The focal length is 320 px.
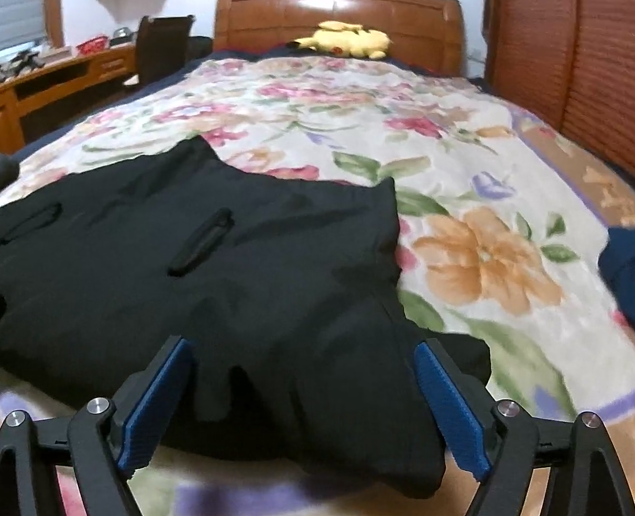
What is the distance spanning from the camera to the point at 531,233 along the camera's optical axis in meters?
0.304

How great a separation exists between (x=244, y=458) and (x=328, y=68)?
148.0cm

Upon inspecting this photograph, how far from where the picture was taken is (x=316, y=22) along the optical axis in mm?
1434

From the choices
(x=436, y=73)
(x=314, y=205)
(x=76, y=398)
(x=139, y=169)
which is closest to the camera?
(x=76, y=398)

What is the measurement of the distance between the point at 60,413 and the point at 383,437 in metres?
0.168

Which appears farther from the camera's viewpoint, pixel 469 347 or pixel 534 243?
pixel 534 243

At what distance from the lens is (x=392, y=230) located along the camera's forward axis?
0.252 meters

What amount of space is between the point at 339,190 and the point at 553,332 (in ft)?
0.760

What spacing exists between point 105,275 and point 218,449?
0.429 ft

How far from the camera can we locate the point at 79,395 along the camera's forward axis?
117 millimetres

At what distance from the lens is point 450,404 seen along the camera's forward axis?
82mm

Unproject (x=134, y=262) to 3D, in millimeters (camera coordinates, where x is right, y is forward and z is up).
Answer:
(-121, 189, -3)

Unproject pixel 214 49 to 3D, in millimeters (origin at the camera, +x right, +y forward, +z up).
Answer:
(-599, 1564, 1243)

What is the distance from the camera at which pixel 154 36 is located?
1.019m

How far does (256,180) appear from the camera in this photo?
1.023 ft

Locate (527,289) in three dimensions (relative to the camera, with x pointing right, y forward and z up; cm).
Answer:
(17.9, 23.3, -2.7)

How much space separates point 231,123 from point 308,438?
600 millimetres

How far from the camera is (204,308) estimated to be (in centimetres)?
14.8

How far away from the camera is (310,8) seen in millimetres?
1402

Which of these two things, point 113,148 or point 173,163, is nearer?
point 173,163

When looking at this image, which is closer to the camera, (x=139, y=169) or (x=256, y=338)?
(x=256, y=338)

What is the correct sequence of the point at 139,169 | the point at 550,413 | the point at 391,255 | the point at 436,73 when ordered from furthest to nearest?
1. the point at 436,73
2. the point at 139,169
3. the point at 391,255
4. the point at 550,413

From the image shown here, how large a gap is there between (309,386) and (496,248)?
0.246 m
